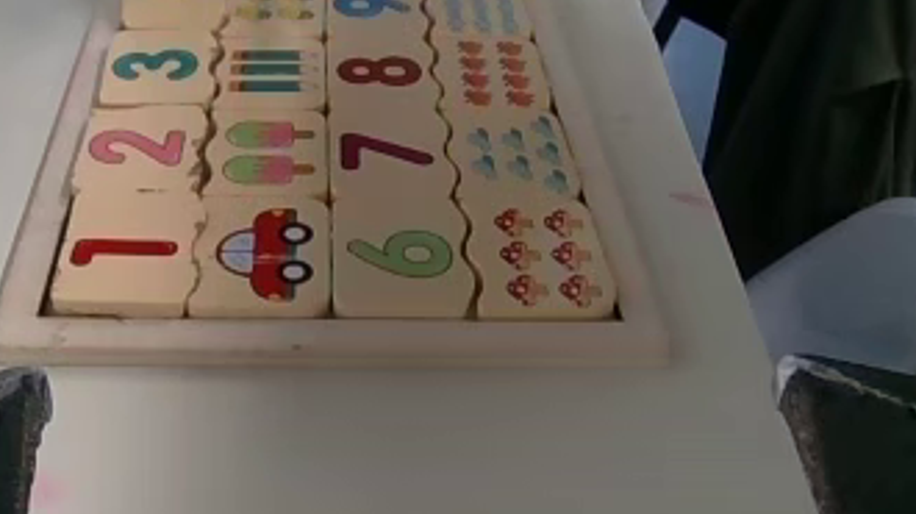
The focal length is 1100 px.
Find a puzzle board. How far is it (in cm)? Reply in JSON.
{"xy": [323, 159], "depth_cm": 25.9}
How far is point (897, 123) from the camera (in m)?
0.801
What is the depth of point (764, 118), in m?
0.839
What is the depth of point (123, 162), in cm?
25.7
